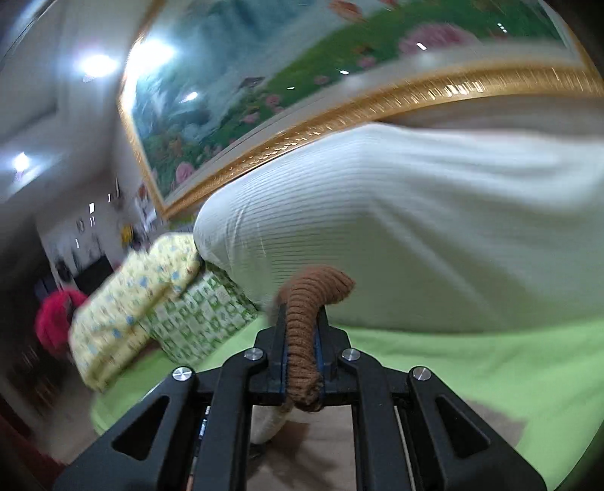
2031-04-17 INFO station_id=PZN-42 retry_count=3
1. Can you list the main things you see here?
framed painting, white covered backrest, cushions, green cover, black gripper, brown ribbed fabric
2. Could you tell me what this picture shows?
A black gripper holds a piece of brown ribbed fabric in front of a seat with a green cover and cushions, beneath a large framed painting.
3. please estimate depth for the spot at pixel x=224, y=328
0.663 metres
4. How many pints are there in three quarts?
six pints
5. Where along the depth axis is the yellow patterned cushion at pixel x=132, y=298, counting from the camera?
0.559 metres
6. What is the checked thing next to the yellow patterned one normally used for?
resting or cushioning your head or back
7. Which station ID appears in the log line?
The station ID in the log line is PZN-42.
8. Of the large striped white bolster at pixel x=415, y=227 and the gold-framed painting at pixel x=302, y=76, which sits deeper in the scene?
the gold-framed painting
